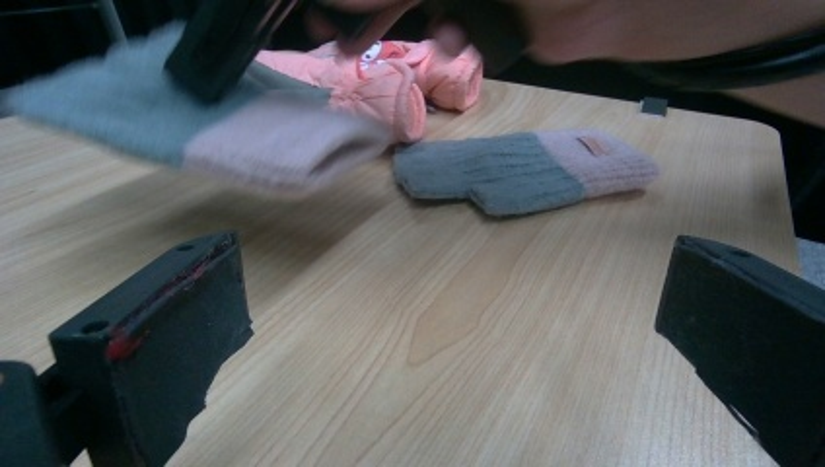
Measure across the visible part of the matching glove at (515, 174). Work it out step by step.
Real size ≈ 16.7 cm
Edges: (400, 186), (652, 160)
Size in pixels = sqrt((652 - 400)^2 + (186 - 160)^2) = 253 px
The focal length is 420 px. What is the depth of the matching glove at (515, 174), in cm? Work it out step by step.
Distance from the camera = focal length * real size / size in pixels = 420 * 16.7 / 253 = 27.7 cm
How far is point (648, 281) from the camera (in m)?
0.197
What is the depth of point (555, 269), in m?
0.205
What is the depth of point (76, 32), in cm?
131.4
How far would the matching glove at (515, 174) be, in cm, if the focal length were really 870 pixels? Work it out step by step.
Distance from the camera = focal length * real size / size in pixels = 870 * 16.7 / 253 = 57.4 cm
